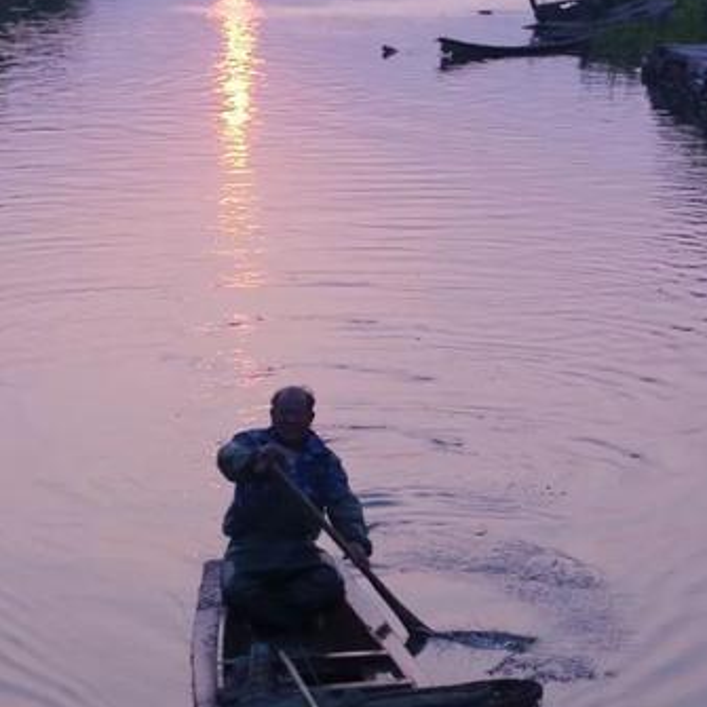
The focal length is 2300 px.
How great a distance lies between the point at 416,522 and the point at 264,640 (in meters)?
3.76

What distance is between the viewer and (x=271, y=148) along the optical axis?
33.4 m

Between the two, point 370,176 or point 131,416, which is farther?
point 370,176

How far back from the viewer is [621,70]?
45582 millimetres

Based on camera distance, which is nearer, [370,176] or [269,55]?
[370,176]

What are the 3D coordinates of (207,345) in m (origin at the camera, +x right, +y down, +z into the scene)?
(-1.31, -0.07, 20.71)

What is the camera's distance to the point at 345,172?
30827mm

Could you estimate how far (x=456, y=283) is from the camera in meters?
23.6

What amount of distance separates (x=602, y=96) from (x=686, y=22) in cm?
651

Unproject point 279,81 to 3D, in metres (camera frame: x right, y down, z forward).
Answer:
(-1.33, -4.93, 41.87)

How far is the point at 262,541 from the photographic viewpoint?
12130 mm

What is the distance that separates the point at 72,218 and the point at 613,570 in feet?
46.4

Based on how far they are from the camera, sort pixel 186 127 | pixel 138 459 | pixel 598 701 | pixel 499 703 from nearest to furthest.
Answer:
pixel 499 703
pixel 598 701
pixel 138 459
pixel 186 127

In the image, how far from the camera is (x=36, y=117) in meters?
36.5

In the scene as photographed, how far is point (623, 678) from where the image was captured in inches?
497

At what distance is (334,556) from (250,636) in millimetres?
1242

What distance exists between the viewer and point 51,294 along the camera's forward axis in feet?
75.5

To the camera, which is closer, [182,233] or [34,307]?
[34,307]

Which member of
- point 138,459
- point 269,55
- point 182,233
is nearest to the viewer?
point 138,459

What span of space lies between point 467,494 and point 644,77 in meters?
27.9

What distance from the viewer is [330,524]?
467 inches

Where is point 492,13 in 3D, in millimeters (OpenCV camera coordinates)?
(3556, -8668, 58668)

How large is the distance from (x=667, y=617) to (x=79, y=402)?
661 centimetres
